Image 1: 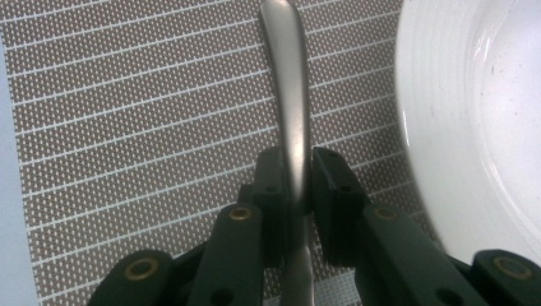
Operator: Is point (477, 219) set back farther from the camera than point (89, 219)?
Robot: Nope
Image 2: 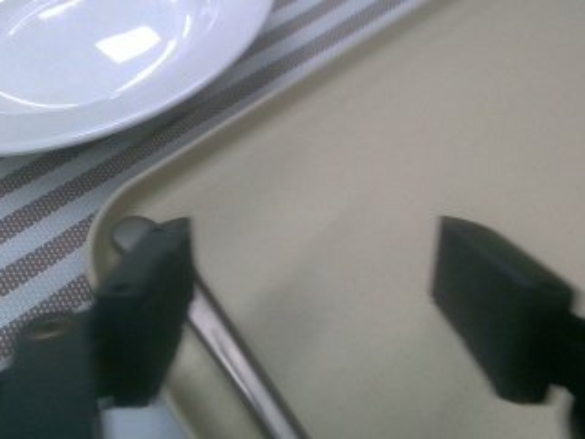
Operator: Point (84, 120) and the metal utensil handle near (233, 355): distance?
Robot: The direct distance between point (84, 120) and the metal utensil handle near (233, 355) works out to 4.2 in.
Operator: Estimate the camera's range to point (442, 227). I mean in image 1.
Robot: The estimated depth of point (442, 227) from the camera is 3.1 in.
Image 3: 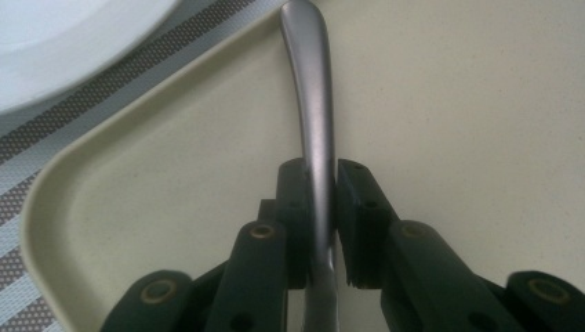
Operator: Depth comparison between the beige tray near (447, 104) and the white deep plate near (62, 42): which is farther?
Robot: Ranking the beige tray near (447, 104) and the white deep plate near (62, 42) by depth, the farther comes out as the beige tray.
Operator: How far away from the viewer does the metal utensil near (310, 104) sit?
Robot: The z-distance from the camera to the metal utensil near (310, 104) is 3.9 in.
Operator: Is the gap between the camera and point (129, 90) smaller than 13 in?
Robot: Yep
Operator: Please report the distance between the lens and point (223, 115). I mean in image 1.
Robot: The camera's distance to point (223, 115) comes out to 4.5 in.
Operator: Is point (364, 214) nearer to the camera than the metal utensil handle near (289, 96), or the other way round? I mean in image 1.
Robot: Looking at the metal utensil handle near (289, 96) and point (364, 214), the camera sits closer to point (364, 214).
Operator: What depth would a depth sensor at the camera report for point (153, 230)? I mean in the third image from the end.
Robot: Seen from the camera, point (153, 230) lies at a depth of 4.1 in.
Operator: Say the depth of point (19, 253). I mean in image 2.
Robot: The camera's distance to point (19, 253) comes out to 6.1 in.
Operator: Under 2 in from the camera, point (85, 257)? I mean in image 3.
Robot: Nope
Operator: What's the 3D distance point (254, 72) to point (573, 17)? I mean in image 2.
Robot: The 3D distance between point (254, 72) and point (573, 17) comes to 7.3 in.
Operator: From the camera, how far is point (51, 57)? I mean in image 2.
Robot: The camera sees point (51, 57) at a depth of 8.2 in.
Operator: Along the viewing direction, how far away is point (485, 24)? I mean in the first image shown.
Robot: The camera's distance to point (485, 24) comes out to 4.1 in.
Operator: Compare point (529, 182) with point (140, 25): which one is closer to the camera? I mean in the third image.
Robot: Of point (529, 182) and point (140, 25), nearest the camera position is point (140, 25).
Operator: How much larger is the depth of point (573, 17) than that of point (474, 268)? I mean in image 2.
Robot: Point (573, 17) is farther from the camera than point (474, 268) by 5.8 in.
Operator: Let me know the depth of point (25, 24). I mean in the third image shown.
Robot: From the lens, point (25, 24) is about 5.3 in away.
